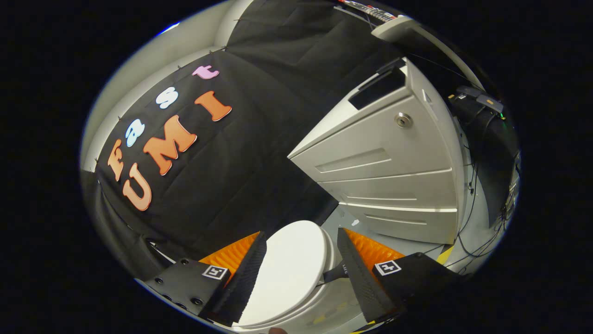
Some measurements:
Operator: Quick check: how far is the round lock seen at (403, 120) from the surface at (246, 168)?
a. 1696 millimeters
b. 970 millimeters
Robot: b.
Operator: Of the round lock seen at (403, 120) and the surface at (246, 168), which lies nearer to the camera?
a. the surface at (246, 168)
b. the round lock seen at (403, 120)
Robot: b.
Operator: Find the distance between the surface at (300, 211) and the camera.
a. 1170 millimeters
b. 2318 millimeters
Robot: a.
Operator: Less than 510 millimeters from the camera: is that where the surface at (290, 162) is?
a. Yes
b. No
Robot: b.
